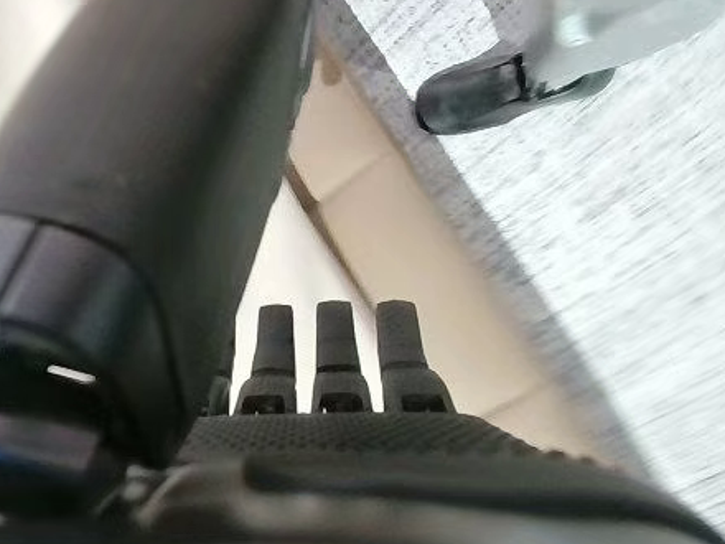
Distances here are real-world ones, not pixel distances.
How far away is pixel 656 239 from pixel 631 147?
10.9 cm

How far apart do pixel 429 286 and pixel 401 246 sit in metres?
0.044

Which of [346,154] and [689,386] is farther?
[689,386]

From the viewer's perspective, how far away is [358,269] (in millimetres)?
457

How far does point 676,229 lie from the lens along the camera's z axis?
0.644 meters

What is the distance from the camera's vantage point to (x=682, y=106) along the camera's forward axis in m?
0.614

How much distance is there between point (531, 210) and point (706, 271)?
195 millimetres

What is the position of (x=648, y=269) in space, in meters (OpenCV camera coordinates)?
(0.322, -0.001, 0.659)

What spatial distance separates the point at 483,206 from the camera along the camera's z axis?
0.669m

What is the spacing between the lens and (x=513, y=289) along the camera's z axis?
68.9 cm

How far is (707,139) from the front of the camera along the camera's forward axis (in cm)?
61.8

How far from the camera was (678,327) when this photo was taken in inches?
26.51

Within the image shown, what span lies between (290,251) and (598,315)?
1.556ft

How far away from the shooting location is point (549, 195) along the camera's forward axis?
65.3 centimetres

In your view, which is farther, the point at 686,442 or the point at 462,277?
the point at 686,442

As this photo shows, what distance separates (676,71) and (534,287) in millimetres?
265

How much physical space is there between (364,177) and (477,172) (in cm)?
22.7

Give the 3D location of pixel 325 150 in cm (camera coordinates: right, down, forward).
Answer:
(-3.6, -11.3, 47.3)

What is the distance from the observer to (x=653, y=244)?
651 millimetres

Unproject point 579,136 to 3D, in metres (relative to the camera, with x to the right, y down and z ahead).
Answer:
(0.237, -0.152, 0.634)
